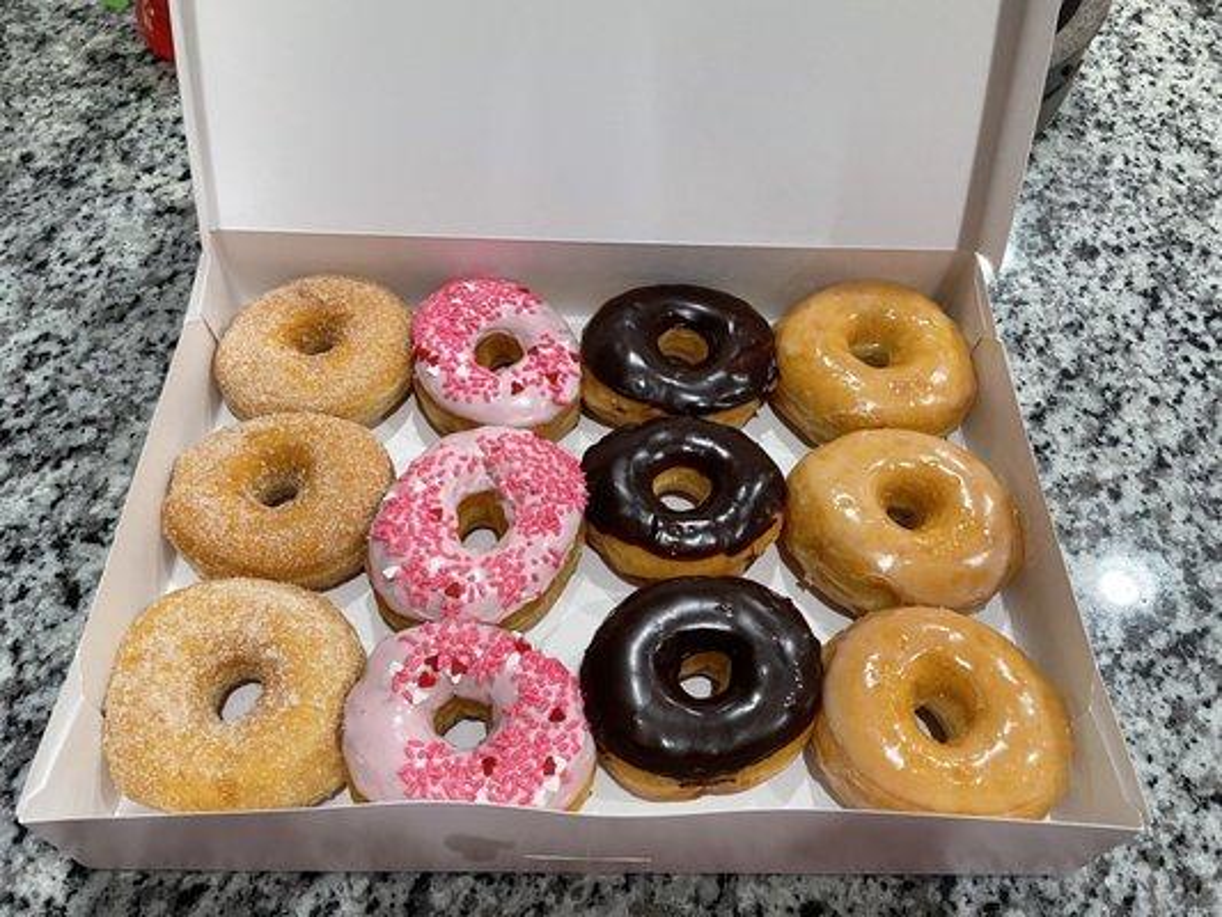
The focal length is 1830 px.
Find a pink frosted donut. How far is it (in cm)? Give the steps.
Location: (457, 691)
Opposite edges: (345, 704), (592, 739)
Size in pixels = √((592 − 345)² + (739 − 704)²) = 249 px
Real size ≈ 9.0 cm
Depth = focal length × real size / size in pixels = 1830 × 9.0 / 249 = 66.1 cm
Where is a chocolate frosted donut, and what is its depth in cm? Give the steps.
Location: (684, 720)
Opposite edges: (594, 732), (815, 638)
Size in pixels = √((815 − 594)² + (732 − 638)²) = 240 px
Real size ≈ 8.7 cm
Depth = focal length × real size / size in pixels = 1830 × 8.7 / 240 = 66.3 cm
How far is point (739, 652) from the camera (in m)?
0.678
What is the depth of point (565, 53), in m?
0.737
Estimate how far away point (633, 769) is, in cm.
66.0
